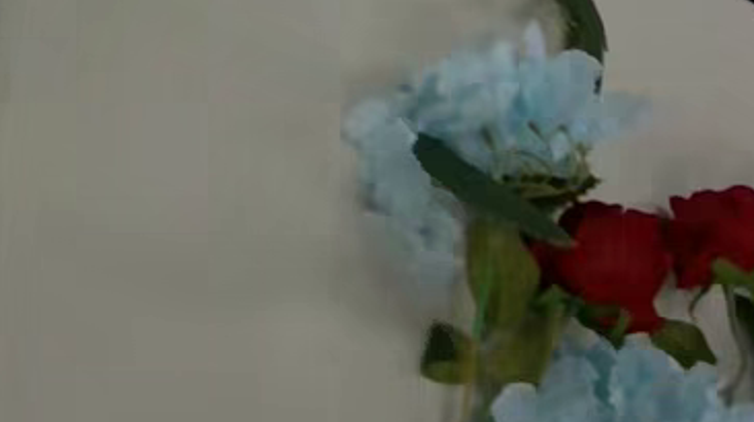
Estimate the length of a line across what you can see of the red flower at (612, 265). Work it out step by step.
Physical span: about 7.5 cm
Opposite edges: (532, 250), (665, 276)
Span in the image = sqrt((665 - 532)^2 + (276 - 250)^2) = 136 px
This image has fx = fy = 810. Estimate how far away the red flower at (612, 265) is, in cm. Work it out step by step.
Depth = focal length * physical span / span in the image = 810 * 7.5 / 136 = 44.7 cm
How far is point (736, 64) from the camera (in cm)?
68.6
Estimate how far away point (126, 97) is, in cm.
35.4
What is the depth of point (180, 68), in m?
0.370
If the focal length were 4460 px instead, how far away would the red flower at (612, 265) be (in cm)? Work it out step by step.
Depth = focal length * physical span / span in the image = 4460 * 7.5 / 136 = 246.0 cm
